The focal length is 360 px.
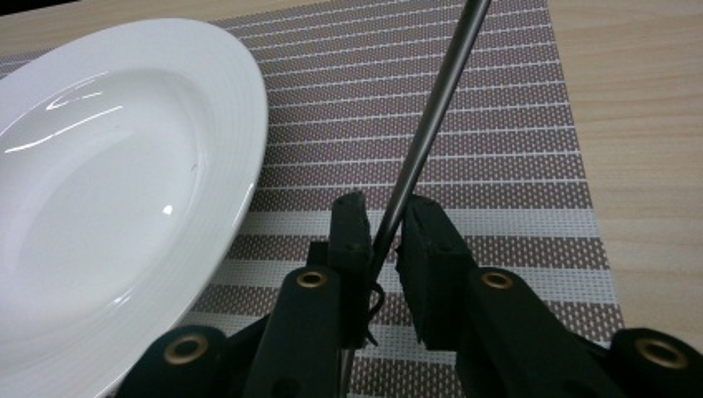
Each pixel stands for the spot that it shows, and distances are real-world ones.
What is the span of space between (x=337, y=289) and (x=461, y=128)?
116 mm

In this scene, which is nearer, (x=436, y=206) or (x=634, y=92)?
(x=436, y=206)

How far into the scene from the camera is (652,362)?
0.170ft

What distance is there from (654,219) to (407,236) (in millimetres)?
97

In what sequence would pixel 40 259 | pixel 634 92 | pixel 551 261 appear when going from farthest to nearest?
pixel 40 259 > pixel 634 92 > pixel 551 261

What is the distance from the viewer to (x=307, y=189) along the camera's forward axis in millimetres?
163

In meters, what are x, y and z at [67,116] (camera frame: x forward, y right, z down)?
(0.206, -0.163, -0.047)

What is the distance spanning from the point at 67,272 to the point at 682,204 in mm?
251

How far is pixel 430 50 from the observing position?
187 millimetres

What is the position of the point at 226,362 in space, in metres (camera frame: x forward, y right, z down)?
(0.057, -0.020, 0.026)

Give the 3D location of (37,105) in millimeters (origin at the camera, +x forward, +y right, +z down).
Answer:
(202, -177, -53)

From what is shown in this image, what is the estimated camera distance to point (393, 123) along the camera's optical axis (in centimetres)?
17.0

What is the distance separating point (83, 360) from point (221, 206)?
65 mm

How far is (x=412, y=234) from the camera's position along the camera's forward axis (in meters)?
0.085

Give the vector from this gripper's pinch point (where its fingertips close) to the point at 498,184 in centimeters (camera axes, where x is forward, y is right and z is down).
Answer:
(3.0, 4.9, -1.2)

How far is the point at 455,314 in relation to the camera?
0.074 metres

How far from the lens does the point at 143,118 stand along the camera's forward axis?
0.201 m

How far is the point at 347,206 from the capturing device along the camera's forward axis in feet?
0.306

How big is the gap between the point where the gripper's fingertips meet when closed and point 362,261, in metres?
0.040

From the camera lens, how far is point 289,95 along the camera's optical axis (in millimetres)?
196

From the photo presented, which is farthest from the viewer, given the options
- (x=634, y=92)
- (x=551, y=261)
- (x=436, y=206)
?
(x=634, y=92)

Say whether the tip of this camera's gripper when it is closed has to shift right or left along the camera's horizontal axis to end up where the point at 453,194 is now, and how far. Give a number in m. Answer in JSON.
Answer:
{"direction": "right", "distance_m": 0.032}

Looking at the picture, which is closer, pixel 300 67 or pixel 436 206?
pixel 436 206

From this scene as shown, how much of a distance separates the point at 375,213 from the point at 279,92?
0.099m

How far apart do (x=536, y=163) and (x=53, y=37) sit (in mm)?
383

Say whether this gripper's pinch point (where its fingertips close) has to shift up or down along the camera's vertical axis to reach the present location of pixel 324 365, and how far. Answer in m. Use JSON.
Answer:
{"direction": "down", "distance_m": 0.017}

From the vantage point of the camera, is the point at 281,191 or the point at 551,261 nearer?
the point at 551,261
